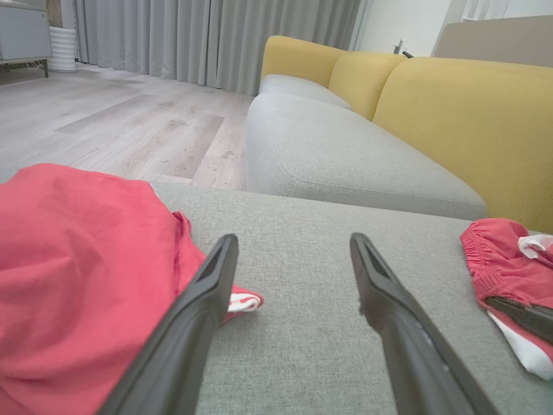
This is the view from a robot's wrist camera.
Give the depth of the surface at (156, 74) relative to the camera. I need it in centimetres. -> about 331.8 centimetres
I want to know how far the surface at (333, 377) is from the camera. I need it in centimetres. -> about 16.3 centimetres
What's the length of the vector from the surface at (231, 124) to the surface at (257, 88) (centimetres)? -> about 159.3 centimetres
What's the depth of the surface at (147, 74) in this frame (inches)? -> about 130.1 inches
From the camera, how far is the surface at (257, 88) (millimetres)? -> about 3446 millimetres
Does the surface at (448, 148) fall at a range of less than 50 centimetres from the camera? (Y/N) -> N
